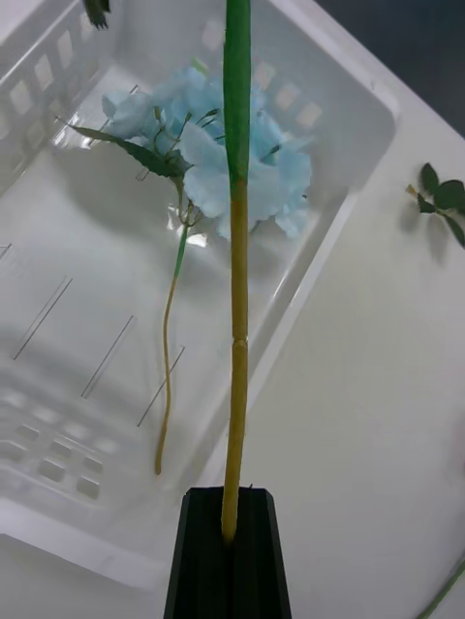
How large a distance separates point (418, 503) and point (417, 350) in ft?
0.53

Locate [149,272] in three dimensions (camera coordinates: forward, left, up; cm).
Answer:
(32.4, 6.9, 3.2)

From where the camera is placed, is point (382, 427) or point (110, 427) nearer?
point (110, 427)

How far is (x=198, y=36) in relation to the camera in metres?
0.30

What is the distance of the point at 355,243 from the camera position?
0.41 meters

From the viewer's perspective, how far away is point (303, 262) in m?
0.36

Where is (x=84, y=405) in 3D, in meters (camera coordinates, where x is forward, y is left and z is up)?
(0.295, 0.114, -0.075)

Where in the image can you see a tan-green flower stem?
[235,319]

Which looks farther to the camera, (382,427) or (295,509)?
(382,427)

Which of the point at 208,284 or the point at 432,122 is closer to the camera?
the point at 208,284

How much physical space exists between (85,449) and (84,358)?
0.07 metres

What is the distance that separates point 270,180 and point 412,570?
1.356 ft

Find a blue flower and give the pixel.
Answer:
(207, 146)

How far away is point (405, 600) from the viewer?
15.03 inches

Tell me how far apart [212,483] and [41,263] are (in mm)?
219

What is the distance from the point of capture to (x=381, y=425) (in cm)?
39.5

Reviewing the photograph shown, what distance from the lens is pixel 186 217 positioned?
0.34 metres

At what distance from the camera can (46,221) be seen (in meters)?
0.30

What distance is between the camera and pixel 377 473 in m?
0.39
